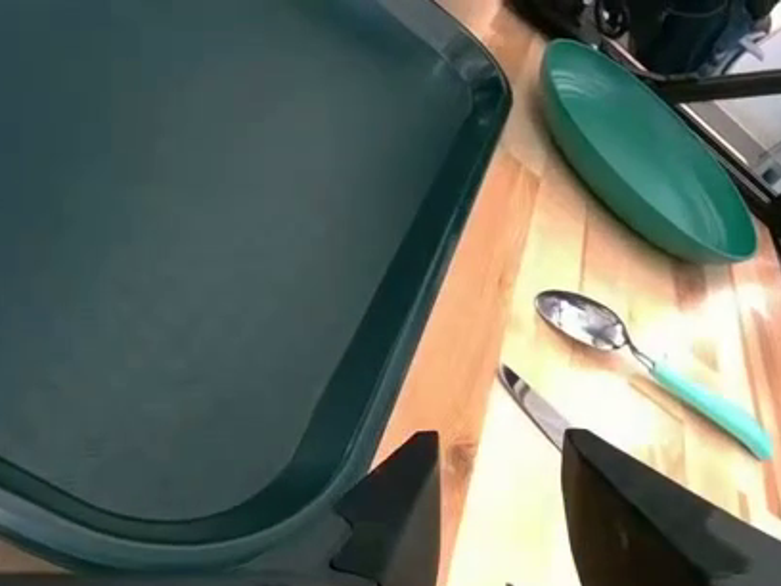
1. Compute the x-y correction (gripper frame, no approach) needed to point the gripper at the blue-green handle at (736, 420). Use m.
Move 0.174 m right and 0.125 m down.
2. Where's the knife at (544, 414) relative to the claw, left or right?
Right, judging by the image.
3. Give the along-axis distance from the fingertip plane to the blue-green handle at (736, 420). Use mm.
About 269 mm.
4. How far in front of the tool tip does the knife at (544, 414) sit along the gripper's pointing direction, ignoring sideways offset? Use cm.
Close to 18.6 cm.
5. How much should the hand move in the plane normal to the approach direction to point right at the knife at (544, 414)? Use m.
It's 0.035 m right and 0.081 m down in the gripper's frame.
